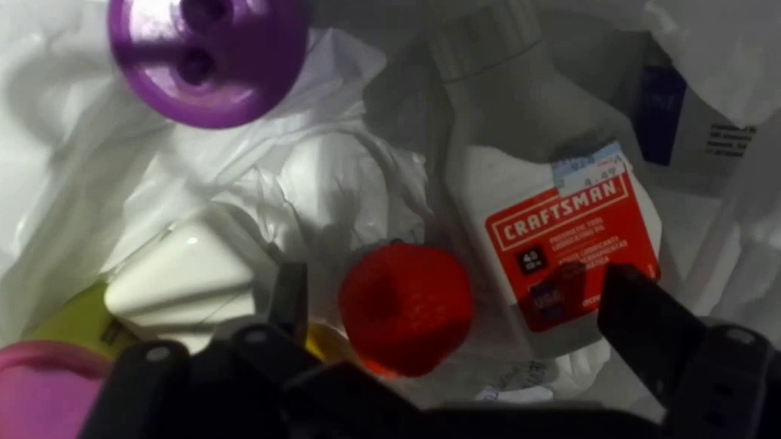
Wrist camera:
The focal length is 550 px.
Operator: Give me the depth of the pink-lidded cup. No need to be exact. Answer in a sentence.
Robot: The camera is separated from the pink-lidded cup by 16 cm.
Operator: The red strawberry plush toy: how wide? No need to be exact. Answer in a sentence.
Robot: The real-world width of the red strawberry plush toy is close to 4 cm.
